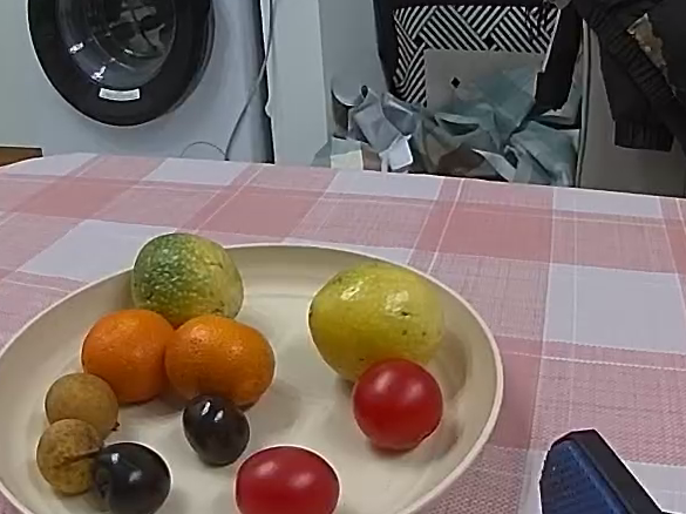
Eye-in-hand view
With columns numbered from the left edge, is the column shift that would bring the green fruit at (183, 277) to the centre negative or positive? positive
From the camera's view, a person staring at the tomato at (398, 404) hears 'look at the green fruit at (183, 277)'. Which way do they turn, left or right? left
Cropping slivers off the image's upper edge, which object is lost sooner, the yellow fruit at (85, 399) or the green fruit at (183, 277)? the green fruit
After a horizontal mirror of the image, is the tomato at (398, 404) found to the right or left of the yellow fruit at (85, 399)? left
